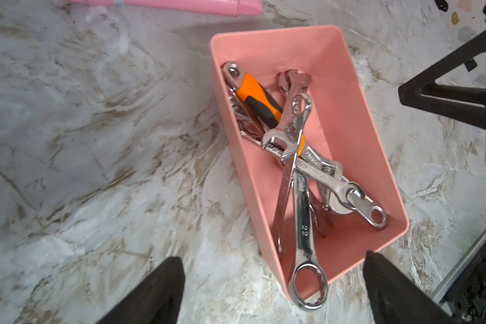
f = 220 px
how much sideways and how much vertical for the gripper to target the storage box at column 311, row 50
Right by 5 cm, up by 6 cm

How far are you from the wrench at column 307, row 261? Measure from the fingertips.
10 cm

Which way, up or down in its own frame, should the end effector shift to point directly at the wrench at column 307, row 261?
Down

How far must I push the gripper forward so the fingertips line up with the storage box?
23 cm

